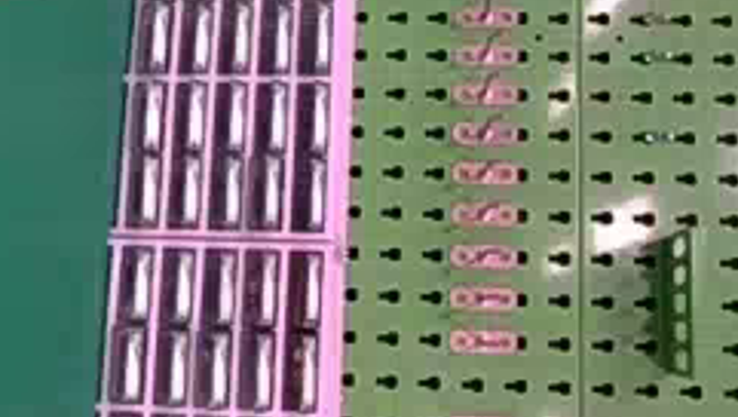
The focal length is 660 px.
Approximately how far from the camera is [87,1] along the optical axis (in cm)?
61.0

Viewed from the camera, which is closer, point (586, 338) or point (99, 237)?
point (99, 237)

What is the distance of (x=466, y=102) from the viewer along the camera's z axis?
2.688ft

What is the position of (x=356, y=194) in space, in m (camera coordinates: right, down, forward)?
(-0.015, -0.016, 0.808)

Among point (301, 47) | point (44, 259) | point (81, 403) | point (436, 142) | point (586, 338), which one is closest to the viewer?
point (44, 259)

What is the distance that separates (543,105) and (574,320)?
261 mm

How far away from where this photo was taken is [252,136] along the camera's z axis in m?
0.667

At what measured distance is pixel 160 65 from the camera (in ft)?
2.246

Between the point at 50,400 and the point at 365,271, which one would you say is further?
the point at 365,271

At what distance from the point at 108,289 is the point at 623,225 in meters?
0.575

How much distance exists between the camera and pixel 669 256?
2.474 feet

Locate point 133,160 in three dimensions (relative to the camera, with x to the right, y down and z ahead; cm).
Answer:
(-23.7, -4.7, 66.8)

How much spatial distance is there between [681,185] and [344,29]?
1.428ft

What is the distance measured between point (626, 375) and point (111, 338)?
1.836ft

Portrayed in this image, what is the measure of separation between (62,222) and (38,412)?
0.159 meters

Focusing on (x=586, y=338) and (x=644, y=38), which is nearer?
(x=586, y=338)

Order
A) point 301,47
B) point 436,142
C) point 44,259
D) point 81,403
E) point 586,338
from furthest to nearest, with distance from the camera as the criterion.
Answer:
point 436,142, point 586,338, point 301,47, point 81,403, point 44,259

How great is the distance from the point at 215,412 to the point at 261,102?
30.8 centimetres

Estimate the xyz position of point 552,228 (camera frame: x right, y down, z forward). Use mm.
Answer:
(218, 24, 785)

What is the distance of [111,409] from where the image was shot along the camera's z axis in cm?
62.1

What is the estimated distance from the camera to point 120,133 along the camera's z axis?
0.671m

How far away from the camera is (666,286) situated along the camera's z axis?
2.459 feet

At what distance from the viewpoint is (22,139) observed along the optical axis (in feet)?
1.677
